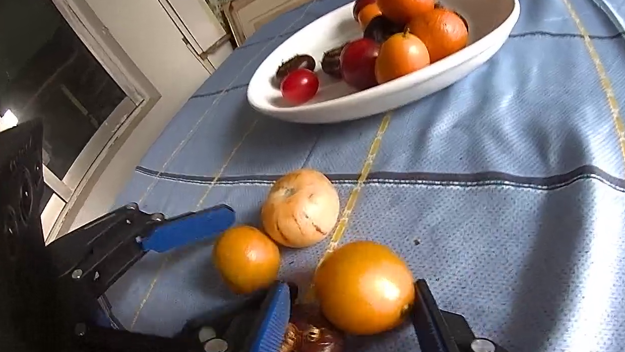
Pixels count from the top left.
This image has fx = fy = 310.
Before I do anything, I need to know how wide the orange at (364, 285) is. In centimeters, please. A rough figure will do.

roughly 4 cm

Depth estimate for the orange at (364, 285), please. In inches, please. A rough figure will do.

roughly 4 in

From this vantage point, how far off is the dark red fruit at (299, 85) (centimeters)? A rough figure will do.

roughly 24 cm

